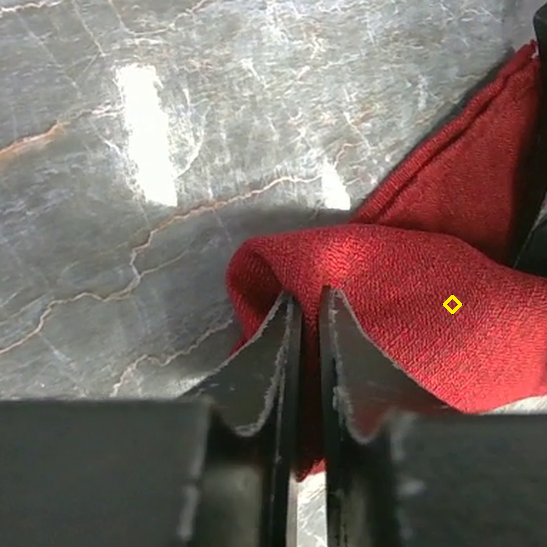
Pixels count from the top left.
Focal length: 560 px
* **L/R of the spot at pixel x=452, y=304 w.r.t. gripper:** Right.
